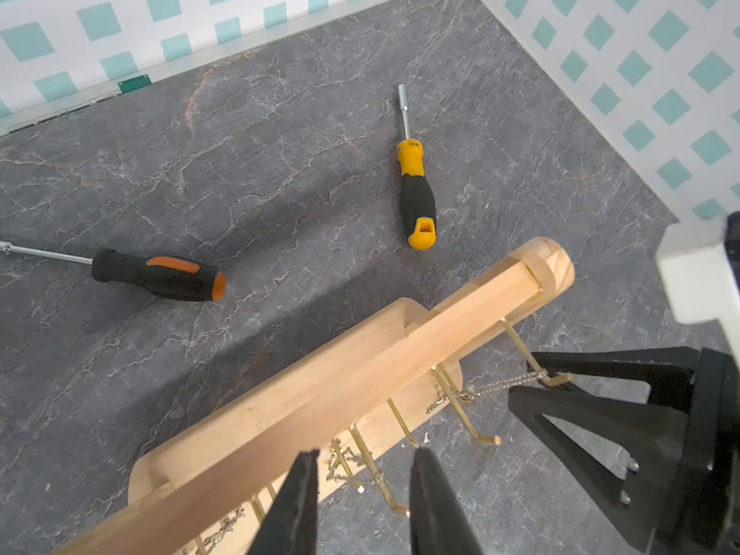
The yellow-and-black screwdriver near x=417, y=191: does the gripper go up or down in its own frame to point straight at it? Down.
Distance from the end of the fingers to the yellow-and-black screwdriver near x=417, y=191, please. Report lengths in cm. 31.0 cm.
